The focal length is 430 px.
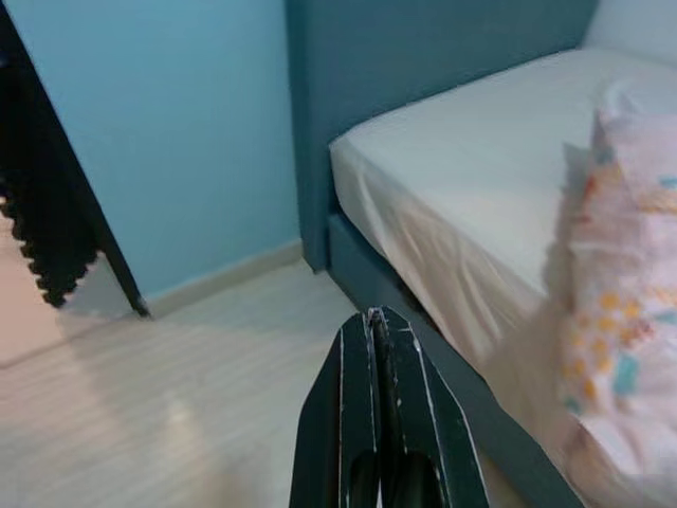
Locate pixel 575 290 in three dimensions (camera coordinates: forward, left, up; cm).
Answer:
(44.3, -24.0, -3.9)

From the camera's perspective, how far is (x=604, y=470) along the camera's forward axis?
0.935 feet

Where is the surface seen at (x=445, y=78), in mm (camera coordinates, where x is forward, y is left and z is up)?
(928, -222, 374)

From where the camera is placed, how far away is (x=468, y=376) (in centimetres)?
69.0

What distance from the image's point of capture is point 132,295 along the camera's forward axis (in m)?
0.925

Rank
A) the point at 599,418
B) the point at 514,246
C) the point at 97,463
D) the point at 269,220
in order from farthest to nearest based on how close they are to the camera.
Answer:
1. the point at 269,220
2. the point at 97,463
3. the point at 514,246
4. the point at 599,418

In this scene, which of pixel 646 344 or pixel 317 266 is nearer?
pixel 646 344

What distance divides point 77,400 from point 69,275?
29.3cm

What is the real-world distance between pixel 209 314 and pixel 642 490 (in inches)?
35.14

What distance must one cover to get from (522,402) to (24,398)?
922 mm

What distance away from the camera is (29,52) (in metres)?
0.598

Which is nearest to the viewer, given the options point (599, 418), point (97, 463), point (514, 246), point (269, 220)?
point (599, 418)

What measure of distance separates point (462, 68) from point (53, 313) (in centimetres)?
108.2

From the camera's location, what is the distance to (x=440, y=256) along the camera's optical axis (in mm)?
640

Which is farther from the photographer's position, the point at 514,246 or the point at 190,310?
the point at 190,310

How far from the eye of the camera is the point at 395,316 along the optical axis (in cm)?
9.6

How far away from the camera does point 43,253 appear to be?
0.888 meters

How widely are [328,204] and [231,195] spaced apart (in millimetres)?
209

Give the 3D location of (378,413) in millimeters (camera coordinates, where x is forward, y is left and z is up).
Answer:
(74, -6, -28)

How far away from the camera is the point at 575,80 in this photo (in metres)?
0.949

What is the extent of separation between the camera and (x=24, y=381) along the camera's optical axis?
0.880m

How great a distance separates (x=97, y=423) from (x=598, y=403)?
86.6 cm
